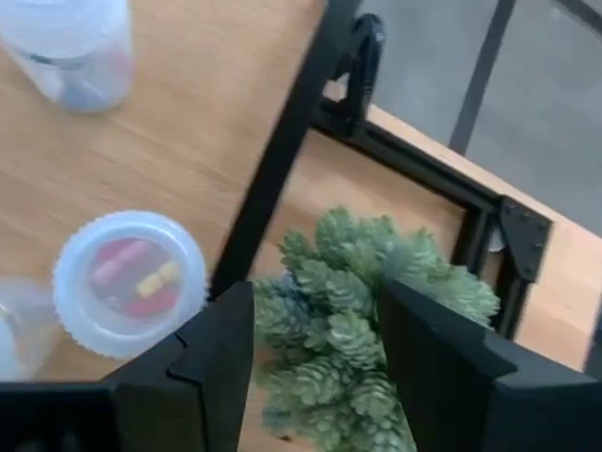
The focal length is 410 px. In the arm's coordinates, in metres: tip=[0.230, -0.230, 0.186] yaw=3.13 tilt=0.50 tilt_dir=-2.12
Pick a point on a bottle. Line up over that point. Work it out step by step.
Bottle: pixel (65, 37)
Spot straight below the gripper: (276, 282)
Gap right in the picture ≈ -0.064 m
Gap up in the picture ≈ 0.060 m
Picture right, in the arm's axes = (cos(yaw), sin(yaw)) = (cos(3.13), sin(3.13)) = (-1.000, 0.012)
Picture up, in the arm's axes = (-sin(yaw), cos(yaw)) = (-0.012, -1.000)
Move = gap right × picture right + gap up × picture up = -0.064 × (-1.000, 0.012) + 0.060 × (-0.012, -1.000) = (0.063, -0.061) m
Target = tip + move = (0.230, -0.230) + (0.063, -0.061) = (0.293, -0.291) m
Distance to move = √(0.063² + (-0.061)²) = 0.088 m
Lined up before moving (within 0.02 m)? 0.088 ≥ 0.02, so no
